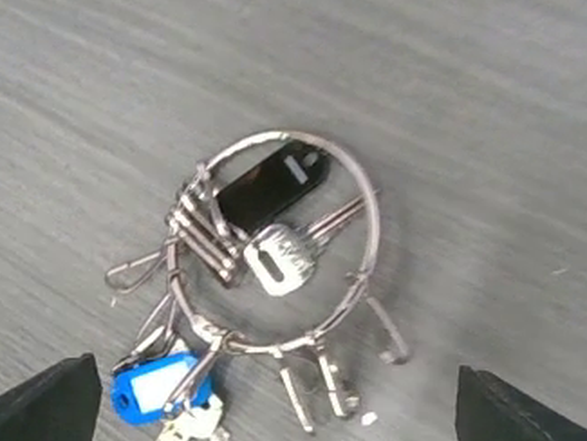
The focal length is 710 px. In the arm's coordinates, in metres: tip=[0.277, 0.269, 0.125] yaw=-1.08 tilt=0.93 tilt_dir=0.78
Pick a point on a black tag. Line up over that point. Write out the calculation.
Black tag: at (260, 192)
Spot straight below the gripper: (386, 350)
Offset right in the picture: about -0.045 m
Offset up in the picture: about 0.057 m
Picture right, in the arm's axes = (cos(yaw), sin(yaw)) = (cos(-1.08), sin(-1.08)) = (0.471, -0.882)
Picture up, in the arm's axes = (-sin(yaw), cos(yaw)) = (0.882, 0.471)
Move = offset right * picture right + offset up * picture up = -0.045 * (0.471, -0.882) + 0.057 * (0.882, 0.471) = (0.029, 0.067) m
Target = tip + move = (0.277, 0.269) + (0.029, 0.067) = (0.306, 0.336) m
Distance to move = sqrt(0.029^2 + 0.067^2) = 0.073 m
Lined up to begin with (within 0.02 m)? 0.073 >= 0.02, so no
